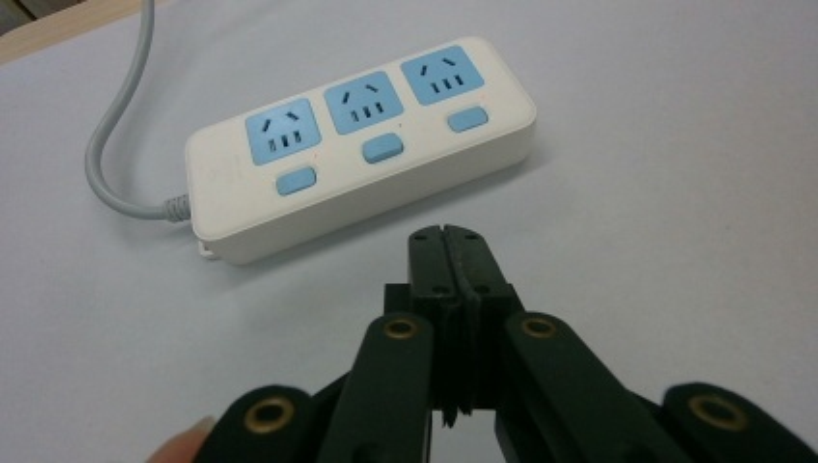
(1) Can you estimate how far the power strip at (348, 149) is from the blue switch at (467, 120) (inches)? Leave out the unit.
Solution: 2.2
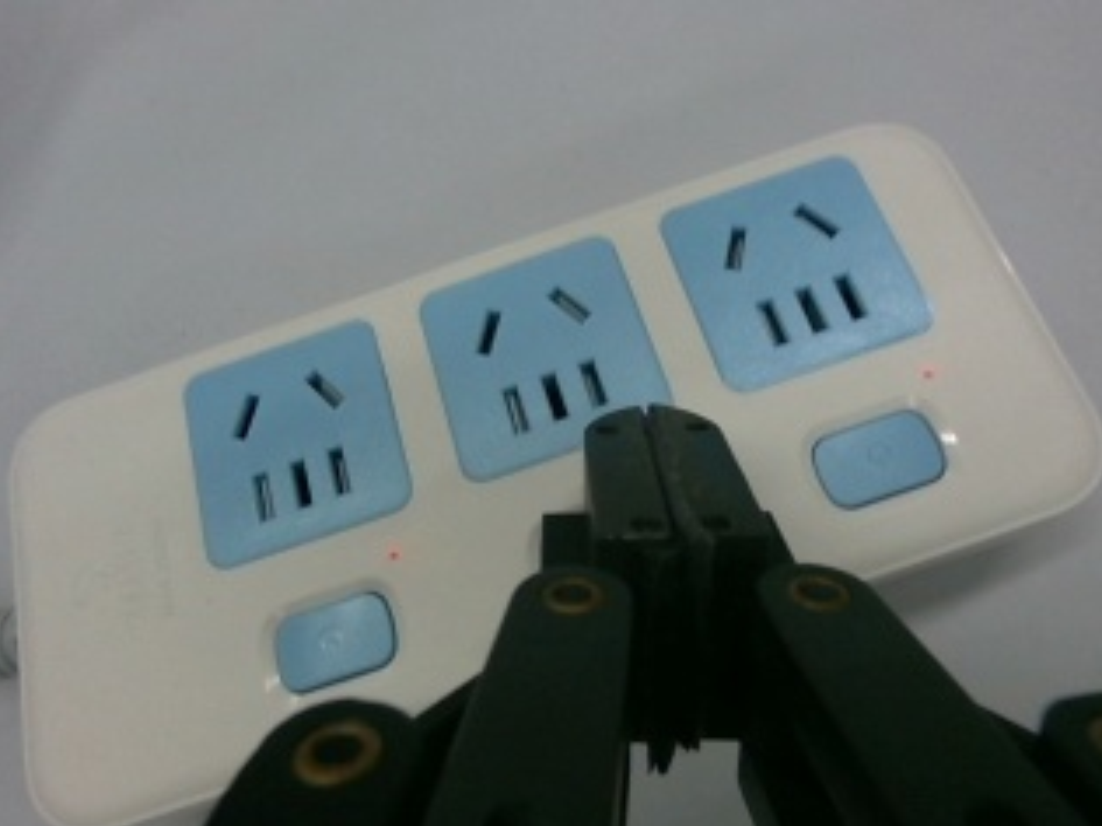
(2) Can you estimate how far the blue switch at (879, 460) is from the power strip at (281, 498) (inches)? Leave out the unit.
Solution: 3.6
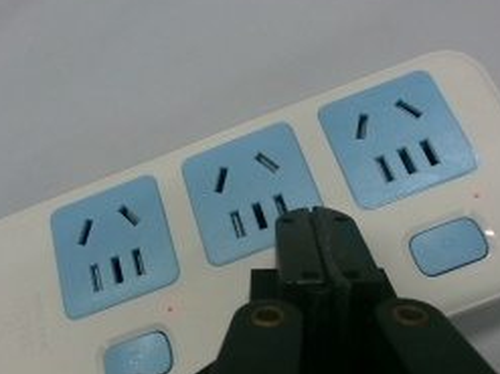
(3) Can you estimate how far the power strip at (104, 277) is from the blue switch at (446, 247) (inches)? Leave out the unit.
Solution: 3.6
